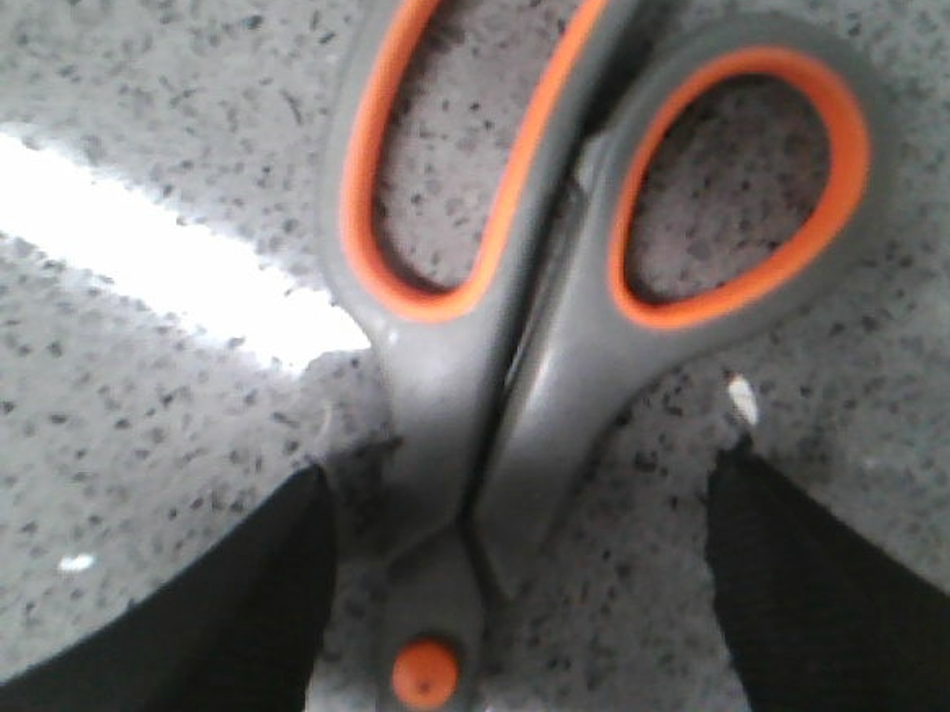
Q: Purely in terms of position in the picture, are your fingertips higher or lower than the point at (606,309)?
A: The fingertips are lower in the picture.
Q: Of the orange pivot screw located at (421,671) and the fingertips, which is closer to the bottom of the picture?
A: The orange pivot screw located at (421,671) is nearer the bottom of the picture than the fingertips.
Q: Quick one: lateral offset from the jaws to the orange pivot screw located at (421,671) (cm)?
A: It's 1.7 centimetres to the left.
